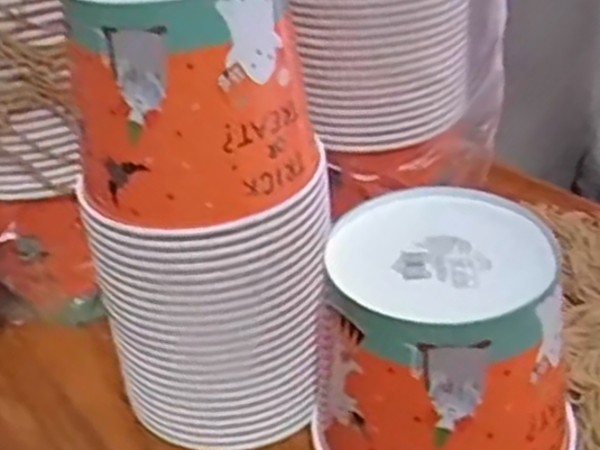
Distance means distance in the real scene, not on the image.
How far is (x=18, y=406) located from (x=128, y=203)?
229 mm

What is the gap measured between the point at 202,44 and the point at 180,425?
0.899ft

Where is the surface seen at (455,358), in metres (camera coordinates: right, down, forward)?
(0.079, 0.068, 0.424)

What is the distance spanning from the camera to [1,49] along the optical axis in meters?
0.55

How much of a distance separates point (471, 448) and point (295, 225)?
0.537ft

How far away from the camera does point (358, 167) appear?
0.66 metres

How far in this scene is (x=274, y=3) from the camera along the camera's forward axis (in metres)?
0.45

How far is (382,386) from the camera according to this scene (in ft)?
1.46

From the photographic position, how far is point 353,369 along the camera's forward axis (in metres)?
0.45

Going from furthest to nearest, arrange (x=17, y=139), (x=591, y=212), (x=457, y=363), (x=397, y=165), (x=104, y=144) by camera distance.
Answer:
(x=591, y=212) > (x=397, y=165) > (x=17, y=139) > (x=104, y=144) > (x=457, y=363)

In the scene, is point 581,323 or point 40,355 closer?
point 581,323

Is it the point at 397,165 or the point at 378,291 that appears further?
the point at 397,165

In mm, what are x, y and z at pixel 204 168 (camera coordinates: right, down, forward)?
(-54, -32, 462)

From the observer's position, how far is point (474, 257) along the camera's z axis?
18.57 inches

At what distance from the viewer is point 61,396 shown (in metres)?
0.62

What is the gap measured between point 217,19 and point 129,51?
5.0 cm

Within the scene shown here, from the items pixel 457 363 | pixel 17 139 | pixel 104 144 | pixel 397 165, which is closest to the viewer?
pixel 457 363

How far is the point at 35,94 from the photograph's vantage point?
57.2cm

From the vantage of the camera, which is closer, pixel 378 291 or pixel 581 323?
pixel 378 291

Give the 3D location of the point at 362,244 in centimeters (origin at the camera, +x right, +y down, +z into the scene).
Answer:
(3.7, 1.1, 48.3)

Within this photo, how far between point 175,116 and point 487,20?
1.012 ft

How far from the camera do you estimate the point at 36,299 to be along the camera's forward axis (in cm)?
67.2

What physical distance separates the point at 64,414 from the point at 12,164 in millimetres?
187
